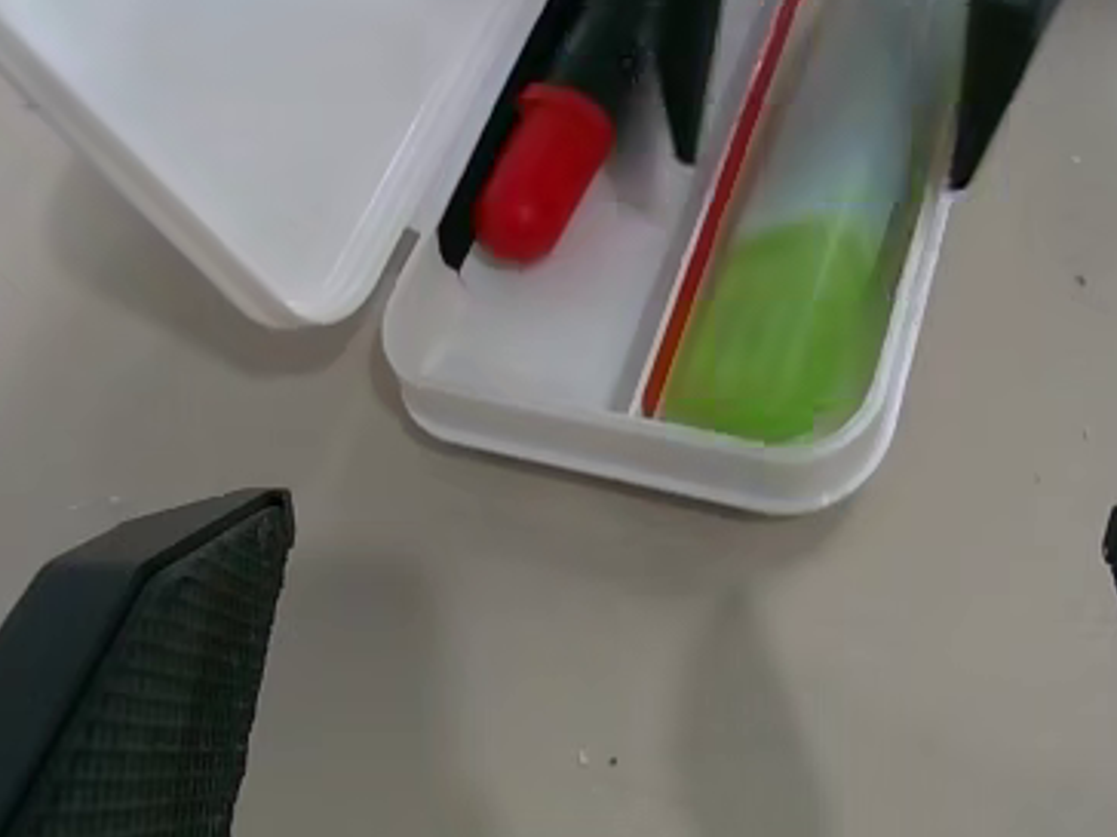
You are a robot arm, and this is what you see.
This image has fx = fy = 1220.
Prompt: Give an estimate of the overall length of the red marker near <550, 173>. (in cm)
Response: ~3.5 cm.

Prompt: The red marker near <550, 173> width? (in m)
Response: ~0.017 m.

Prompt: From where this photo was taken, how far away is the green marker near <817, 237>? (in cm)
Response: ~21.0 cm.

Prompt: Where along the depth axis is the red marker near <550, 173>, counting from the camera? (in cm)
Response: ~22.8 cm.

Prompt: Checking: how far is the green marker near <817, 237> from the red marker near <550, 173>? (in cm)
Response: ~5.3 cm.

